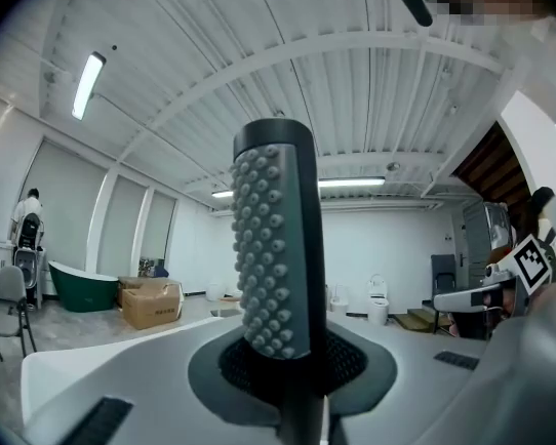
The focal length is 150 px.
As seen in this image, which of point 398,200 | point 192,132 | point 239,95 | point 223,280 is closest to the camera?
point 239,95

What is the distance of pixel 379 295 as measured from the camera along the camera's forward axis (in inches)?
109.12

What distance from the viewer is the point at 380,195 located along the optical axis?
3.313m

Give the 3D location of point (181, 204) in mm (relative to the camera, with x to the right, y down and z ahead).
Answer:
(-2550, -498, 3774)

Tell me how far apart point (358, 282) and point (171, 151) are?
4.635 m

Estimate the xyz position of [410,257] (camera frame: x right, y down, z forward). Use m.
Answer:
(3.014, 0.767, 2.768)

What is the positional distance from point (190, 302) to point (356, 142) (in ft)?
14.890

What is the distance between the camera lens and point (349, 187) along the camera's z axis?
327.5 cm

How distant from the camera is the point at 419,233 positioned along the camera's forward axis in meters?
2.814

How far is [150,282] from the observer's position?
2.116 metres

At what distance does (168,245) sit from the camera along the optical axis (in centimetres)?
340.2

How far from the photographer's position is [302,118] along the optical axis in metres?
1.775

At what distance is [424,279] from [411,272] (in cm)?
36.2

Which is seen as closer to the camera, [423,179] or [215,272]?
[423,179]

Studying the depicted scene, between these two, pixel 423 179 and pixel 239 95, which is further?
pixel 423 179

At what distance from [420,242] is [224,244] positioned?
17.298 feet

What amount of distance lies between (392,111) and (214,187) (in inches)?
128.38

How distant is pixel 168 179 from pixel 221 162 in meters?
1.556

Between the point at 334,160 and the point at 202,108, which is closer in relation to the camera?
the point at 202,108

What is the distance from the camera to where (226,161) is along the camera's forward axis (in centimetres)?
275.6

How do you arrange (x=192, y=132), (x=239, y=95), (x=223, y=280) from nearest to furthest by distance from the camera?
1. (x=239, y=95)
2. (x=192, y=132)
3. (x=223, y=280)

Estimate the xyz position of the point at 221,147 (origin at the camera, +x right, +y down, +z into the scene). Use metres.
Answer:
(-0.939, -1.242, 2.381)

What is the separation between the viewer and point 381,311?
2.358 metres
